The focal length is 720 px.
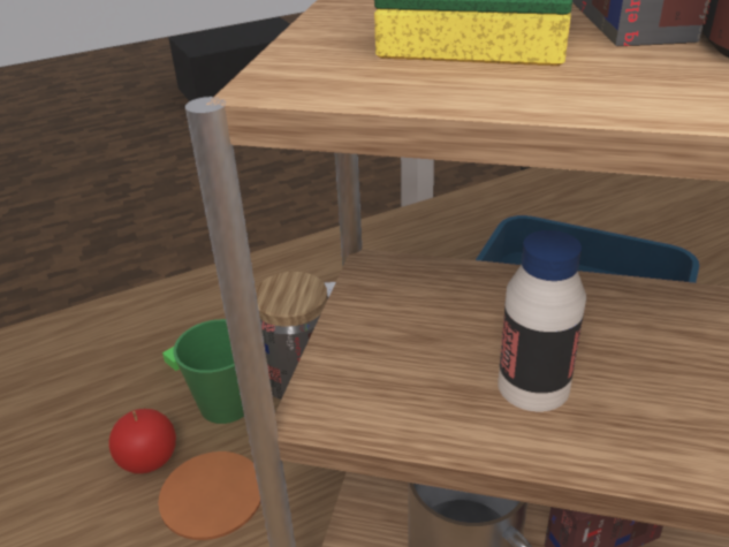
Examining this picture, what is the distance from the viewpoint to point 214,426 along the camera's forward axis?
0.724 m

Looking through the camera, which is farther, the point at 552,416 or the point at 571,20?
the point at 552,416

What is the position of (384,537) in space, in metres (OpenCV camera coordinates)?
(0.016, 0.216, 0.594)

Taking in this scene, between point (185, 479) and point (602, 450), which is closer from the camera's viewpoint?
point (602, 450)

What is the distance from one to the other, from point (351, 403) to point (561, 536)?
22.6 cm

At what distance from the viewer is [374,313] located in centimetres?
50.8

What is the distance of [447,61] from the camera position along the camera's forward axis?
33.3 centimetres

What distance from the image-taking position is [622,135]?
0.875 feet

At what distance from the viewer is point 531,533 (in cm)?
59.1

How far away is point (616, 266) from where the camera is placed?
35.40 inches

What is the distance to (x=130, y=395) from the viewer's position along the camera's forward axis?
30.10 inches

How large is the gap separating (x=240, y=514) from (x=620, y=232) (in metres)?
0.637

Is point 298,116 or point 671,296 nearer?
point 298,116

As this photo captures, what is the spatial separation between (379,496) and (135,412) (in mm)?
232

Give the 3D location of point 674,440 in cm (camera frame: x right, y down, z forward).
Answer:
(17.4, 9.4, 40.5)

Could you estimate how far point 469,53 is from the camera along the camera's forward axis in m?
0.326

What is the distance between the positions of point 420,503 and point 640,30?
0.340 m
